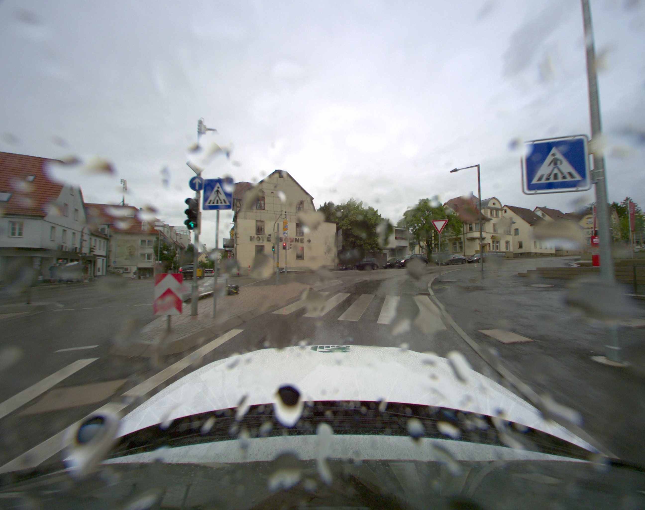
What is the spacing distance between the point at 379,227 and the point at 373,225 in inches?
77.1

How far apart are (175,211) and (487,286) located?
10818 millimetres

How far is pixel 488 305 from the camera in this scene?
22.2 ft

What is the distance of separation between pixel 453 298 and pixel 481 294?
1121 mm

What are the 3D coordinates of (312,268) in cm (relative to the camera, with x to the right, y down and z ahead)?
(-189, 193, 3191)

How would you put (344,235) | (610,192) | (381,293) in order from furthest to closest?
1. (344,235)
2. (381,293)
3. (610,192)

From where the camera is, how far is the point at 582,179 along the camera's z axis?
11.6 feet

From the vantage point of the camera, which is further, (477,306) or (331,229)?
(331,229)

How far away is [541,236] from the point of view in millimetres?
54413

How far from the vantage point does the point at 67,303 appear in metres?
8.27

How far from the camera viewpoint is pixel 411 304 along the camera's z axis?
24.5ft

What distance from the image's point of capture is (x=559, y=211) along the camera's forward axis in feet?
213

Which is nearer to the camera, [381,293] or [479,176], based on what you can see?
[479,176]

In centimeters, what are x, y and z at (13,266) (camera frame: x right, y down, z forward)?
(-3001, 122, 2312)

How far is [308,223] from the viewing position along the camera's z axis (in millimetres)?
32066

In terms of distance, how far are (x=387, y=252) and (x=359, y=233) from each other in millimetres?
11532

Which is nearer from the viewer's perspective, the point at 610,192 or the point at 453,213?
the point at 610,192

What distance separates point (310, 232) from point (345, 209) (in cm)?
728

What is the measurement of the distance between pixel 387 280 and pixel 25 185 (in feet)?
109

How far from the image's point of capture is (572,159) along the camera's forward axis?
3.57m

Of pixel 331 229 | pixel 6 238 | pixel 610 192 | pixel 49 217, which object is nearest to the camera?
pixel 610 192

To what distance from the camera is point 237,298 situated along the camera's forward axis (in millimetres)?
5296

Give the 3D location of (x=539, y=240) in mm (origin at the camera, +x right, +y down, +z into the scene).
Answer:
(47435, -2856, 53948)
